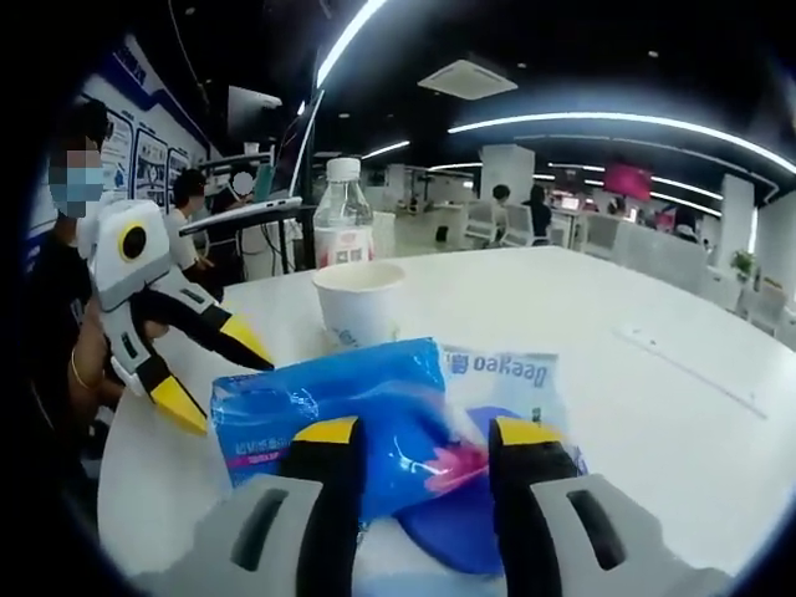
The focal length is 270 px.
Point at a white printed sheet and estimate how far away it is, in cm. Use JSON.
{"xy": [503, 367], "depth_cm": 19.0}
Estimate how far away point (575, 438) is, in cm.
13.7
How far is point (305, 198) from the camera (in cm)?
54.1
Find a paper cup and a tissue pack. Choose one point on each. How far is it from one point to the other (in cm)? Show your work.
Paper cup: at (358, 302), depth ~ 17.0 cm
Tissue pack: at (336, 404), depth ~ 10.7 cm
Gap across the image ~ 4.6 cm
Depth gap = 17.0 - 10.7 = 6.3 cm
Distance = sqrt(gap across the image**2 + depth gap**2) = sqrt(4.6**2 + 6.3**2) = 7.8 cm
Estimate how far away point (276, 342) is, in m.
0.253
